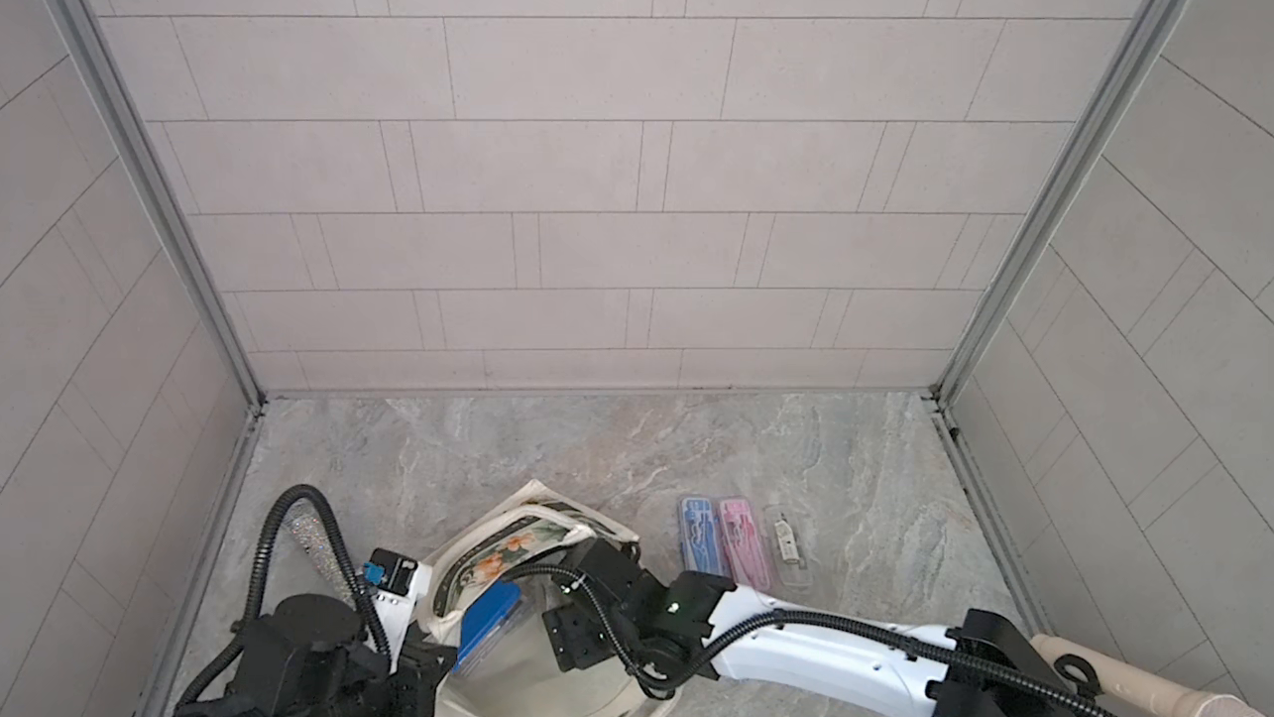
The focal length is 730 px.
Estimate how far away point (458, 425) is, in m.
1.16
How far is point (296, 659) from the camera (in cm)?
45.7
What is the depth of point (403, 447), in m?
1.14
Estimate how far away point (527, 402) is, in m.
1.20
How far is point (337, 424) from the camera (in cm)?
116.2
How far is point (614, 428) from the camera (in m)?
1.17
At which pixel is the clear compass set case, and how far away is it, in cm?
(788, 544), 100.9 cm
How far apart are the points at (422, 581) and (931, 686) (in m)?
0.38
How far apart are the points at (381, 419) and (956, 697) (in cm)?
92.0
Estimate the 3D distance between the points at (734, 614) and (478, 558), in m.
0.29
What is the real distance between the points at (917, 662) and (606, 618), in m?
0.24
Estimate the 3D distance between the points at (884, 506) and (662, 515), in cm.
32.6
